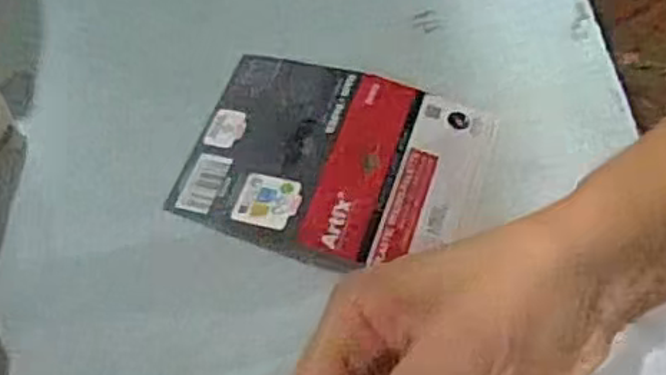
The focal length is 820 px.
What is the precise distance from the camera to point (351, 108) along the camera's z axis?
39.3 cm

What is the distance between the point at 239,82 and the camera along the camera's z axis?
1.334 feet

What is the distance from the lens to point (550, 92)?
411 mm

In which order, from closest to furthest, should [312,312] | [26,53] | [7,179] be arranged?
[312,312], [7,179], [26,53]

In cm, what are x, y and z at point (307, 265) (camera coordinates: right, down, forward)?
(-1.1, 3.3, 34.9)

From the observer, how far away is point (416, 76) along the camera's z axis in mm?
409

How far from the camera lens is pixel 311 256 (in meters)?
0.35

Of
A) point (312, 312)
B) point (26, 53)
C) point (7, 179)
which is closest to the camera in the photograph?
point (312, 312)

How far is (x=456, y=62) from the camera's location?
41.7cm

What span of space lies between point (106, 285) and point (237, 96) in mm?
113

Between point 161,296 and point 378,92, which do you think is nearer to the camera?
point 161,296

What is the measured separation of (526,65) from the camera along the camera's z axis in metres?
0.42

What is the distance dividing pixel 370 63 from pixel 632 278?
0.635 ft

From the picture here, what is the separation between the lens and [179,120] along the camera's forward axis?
39.5 cm

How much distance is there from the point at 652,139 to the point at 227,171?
0.593 feet

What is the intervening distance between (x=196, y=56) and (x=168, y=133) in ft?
0.16

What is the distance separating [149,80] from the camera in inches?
16.09

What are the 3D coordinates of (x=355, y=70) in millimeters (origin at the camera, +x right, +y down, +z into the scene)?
(11, -58, 407)

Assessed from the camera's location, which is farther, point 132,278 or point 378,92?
point 378,92

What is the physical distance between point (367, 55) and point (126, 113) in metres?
0.12

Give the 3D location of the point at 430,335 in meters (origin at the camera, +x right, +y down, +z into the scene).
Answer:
(0.027, 0.042, 0.229)

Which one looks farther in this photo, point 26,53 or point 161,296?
point 26,53

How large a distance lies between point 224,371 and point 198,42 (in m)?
0.18
